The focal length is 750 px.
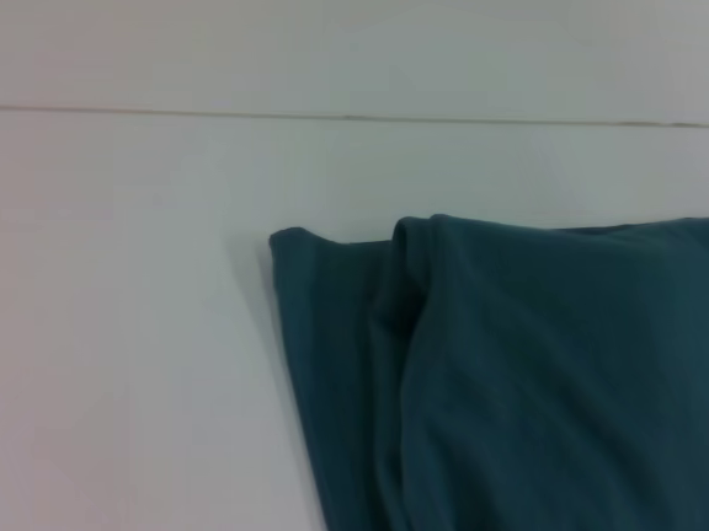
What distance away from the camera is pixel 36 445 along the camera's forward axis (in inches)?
7.92

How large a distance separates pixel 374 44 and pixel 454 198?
9.6 centimetres

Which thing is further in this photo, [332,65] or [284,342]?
[332,65]

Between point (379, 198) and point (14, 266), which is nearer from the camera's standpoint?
point (14, 266)

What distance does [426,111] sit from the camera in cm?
33.1

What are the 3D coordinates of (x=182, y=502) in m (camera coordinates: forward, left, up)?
(0.202, 0.046, -0.064)

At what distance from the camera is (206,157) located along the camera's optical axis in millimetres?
281

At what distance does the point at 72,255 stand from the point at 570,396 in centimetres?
16.8

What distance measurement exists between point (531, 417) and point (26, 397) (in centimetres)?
15.0

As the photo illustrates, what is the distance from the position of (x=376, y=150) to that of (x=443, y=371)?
10.7cm

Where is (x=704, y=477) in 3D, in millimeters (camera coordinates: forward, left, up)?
(244, -112, -68)

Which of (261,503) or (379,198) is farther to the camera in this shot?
(379,198)

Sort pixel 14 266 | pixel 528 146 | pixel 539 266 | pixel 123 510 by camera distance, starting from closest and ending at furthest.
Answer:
pixel 123 510 → pixel 14 266 → pixel 539 266 → pixel 528 146

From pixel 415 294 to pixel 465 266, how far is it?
0.081ft

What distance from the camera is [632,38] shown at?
41.2cm

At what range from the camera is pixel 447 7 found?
38.6cm

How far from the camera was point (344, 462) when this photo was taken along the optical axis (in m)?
0.211

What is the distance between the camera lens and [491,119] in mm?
338

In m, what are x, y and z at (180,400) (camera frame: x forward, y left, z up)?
(0.220, 0.051, -0.040)

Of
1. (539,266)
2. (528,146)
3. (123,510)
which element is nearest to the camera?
(123,510)

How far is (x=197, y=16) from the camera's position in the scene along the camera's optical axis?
1.083 feet

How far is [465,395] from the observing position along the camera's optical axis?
0.771 ft

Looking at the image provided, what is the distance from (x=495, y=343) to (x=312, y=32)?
0.174m
